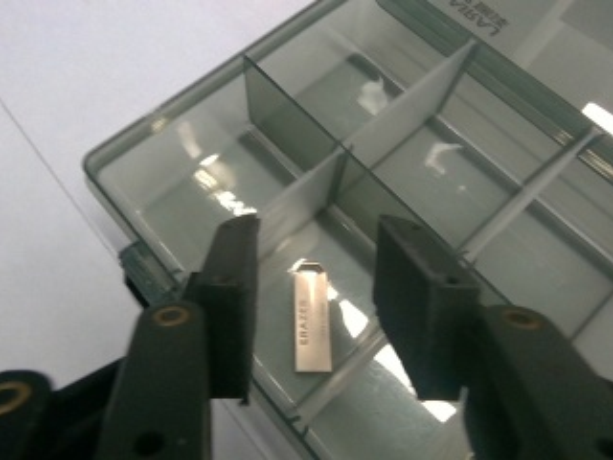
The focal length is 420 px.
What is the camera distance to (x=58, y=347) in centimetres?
14.2

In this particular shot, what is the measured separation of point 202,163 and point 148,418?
131 millimetres

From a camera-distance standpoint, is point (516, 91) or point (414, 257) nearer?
point (414, 257)

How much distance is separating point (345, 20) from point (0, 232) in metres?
0.162

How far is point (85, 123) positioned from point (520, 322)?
0.582ft

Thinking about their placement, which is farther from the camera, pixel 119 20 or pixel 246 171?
pixel 119 20

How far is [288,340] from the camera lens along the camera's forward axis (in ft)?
0.482

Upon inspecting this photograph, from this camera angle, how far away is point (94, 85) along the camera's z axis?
0.592 feet

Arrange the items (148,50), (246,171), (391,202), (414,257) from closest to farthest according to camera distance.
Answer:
1. (414,257)
2. (391,202)
3. (246,171)
4. (148,50)

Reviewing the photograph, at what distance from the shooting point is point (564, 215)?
0.554 ft

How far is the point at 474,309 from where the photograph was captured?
73mm

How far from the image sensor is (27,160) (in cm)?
16.6

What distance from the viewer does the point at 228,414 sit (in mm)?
137

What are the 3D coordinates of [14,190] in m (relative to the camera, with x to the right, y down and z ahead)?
(-0.119, -0.016, 0.161)

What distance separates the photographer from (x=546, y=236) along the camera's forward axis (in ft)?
0.543

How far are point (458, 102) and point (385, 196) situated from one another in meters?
0.085

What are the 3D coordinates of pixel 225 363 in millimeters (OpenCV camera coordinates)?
(-14, 23, 72)

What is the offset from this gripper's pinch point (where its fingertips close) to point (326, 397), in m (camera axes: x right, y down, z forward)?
(0.005, 0.050, 0.028)

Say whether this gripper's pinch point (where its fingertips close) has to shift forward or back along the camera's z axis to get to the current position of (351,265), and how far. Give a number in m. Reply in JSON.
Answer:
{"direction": "forward", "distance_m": 0.044}

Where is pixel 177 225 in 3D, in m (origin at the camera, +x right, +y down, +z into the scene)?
(-0.050, -0.002, 0.159)

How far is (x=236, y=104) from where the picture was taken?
15.6 cm

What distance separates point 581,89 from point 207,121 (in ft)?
0.540

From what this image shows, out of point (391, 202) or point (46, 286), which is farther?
point (46, 286)

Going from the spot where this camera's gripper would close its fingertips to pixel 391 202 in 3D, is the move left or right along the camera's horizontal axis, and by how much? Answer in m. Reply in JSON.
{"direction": "right", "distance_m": 0.024}

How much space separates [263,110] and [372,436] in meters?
0.120

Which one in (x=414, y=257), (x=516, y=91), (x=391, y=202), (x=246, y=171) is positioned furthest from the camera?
(x=246, y=171)

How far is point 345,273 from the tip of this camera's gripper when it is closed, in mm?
46
